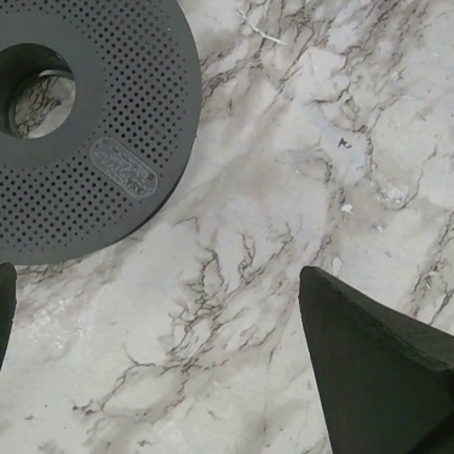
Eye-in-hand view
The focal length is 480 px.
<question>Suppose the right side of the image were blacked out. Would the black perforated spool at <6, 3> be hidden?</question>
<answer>no</answer>
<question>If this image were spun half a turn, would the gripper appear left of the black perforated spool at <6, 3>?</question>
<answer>yes</answer>
